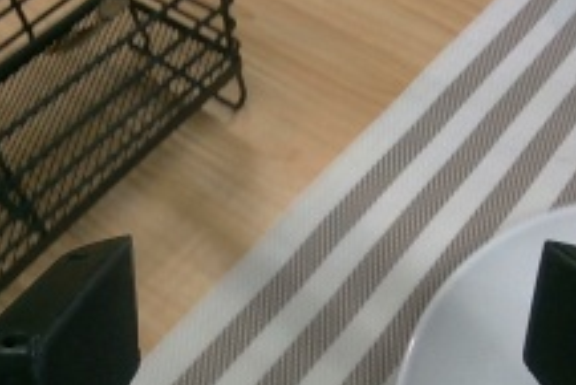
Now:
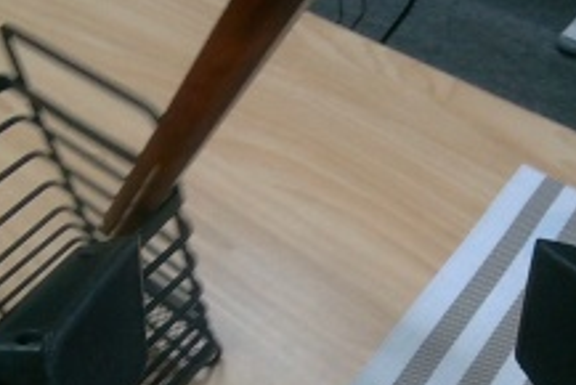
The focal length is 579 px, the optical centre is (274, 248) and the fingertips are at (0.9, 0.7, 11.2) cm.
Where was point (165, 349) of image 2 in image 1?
[180, 87]
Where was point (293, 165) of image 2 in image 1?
out of view
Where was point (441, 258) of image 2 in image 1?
[462, 23]
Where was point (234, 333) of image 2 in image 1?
[257, 85]
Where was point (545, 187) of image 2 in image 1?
out of view
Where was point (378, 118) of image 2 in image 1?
out of view
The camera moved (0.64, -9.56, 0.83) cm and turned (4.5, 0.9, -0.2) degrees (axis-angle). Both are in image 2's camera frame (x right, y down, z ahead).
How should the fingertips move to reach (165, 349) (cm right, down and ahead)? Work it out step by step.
Match in image 1: (180, 87)
Lens distortion: small
Corrected for the turn = (180, 87) rotated by (-4.5, -0.9, 0.2) degrees = (173, 134)
Shift in y = 134 - 349 = -215 px
Pixels from centre = 134 - 248 = -114 px
Depth = (focal length * move down - pixels from centre * move ahead) / shift = (579 * (-9.56) - (-114) * 0.83) / (-215) = (-5535.24 - (-94.62)) / (-215) = -5440.62 / (-215) = 25.3 cm
Right of the camera = (x - centre x) * depth / focal length = (165 - 274) * 25.3 / 579 = -4.8 cm
Down from the camera = (y - centre y) * depth / focal length = (349 - 248) * 25.3 / 579 = 4.4 cm
Offset = (right, down, depth) - fingertips = (-4.8, 4.4, 25.3) - (0.9, 0.7, 11.2) = (-5.7, 3.7, 14.1) cm
Between the fingers? no
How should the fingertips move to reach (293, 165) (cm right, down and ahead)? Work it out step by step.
Match in image 1: out of view, so can't triangulate
Estimated depth ~ 33.0 cm
Right of the camera = (x - centre x) * depth / focal length = (293 - 274) * 33.0 / 579 = 1.1 cm
Down from the camera = (y - centre y) * depth / focal length = (165 - 248) * 33.0 / 579 = -4.7 cm
Offset = (right, down, depth) - fingertips = (1.1, -4.7, 33.0) - (0.9, 0.7, 11.2) = (0.2, -5.4, 21.8) cm
Between the fingers? no
